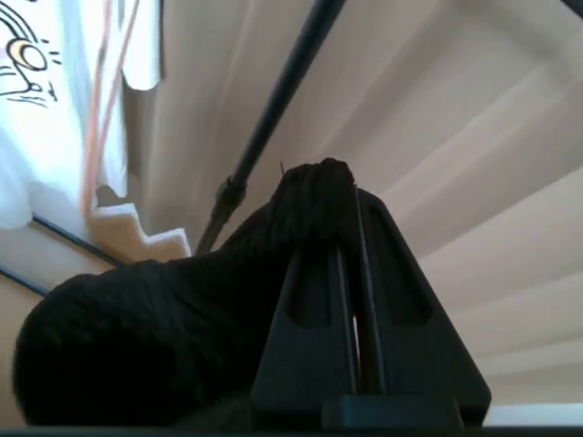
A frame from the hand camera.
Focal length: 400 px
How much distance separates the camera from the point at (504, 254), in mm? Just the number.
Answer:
675
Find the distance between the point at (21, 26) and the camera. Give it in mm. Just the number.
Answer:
506
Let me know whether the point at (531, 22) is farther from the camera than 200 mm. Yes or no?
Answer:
Yes.
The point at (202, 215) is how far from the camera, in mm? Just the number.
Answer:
1115
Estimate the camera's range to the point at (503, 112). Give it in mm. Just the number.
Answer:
482
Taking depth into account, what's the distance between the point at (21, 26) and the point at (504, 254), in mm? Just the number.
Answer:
795
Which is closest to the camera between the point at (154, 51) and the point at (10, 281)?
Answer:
point at (154, 51)
